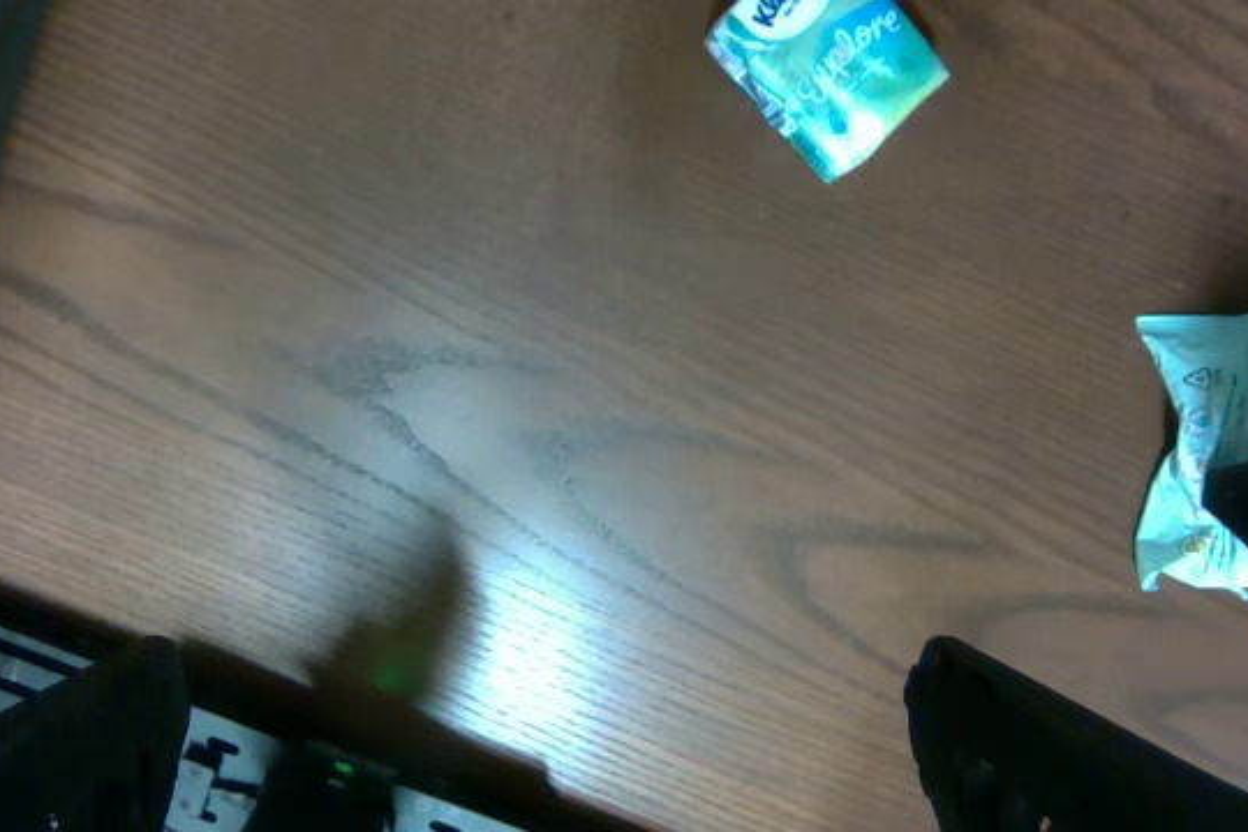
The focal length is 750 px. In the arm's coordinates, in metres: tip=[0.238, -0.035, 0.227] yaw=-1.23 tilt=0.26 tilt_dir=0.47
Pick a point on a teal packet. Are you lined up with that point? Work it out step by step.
Teal packet: pixel (835, 65)
Where the gripper would land: (553, 385)
Error right in the picture ≈ 0.099 m
Error up in the picture ≈ 0.125 m
Picture right, in the arm's axes = (cos(yaw), sin(yaw)) = (cos(-1.23), sin(-1.23)) = (0.334, -0.942)
Picture up, in the arm's axes = (-sin(yaw), cos(yaw)) = (0.942, 0.334)
Move = error right · picture right + error up · picture up = 0.099 · (0.334, -0.942) + 0.125 · (0.942, 0.334) = (0.151, -0.052) m
New position = tip + move = (0.238, -0.035) + (0.151, -0.052) = (0.389, -0.087) m
Length of the move = √(0.151² + (-0.052)²) = 0.160 m
Lined up (within 0.02 m)? 0.160 ≥ 0.02, so no
